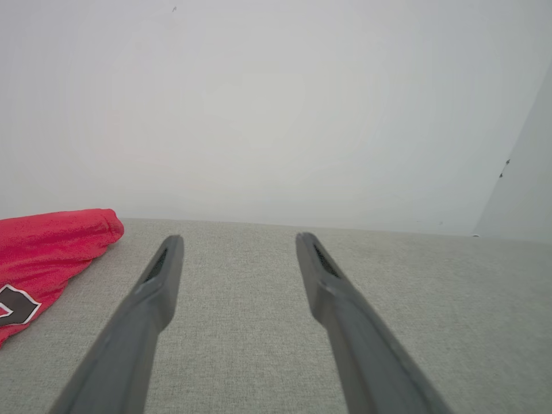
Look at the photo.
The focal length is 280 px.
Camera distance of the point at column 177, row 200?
about 0.598 m
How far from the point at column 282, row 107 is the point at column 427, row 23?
about 0.316 m
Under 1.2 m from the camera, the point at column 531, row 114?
yes
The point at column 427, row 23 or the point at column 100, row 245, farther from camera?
the point at column 427, row 23
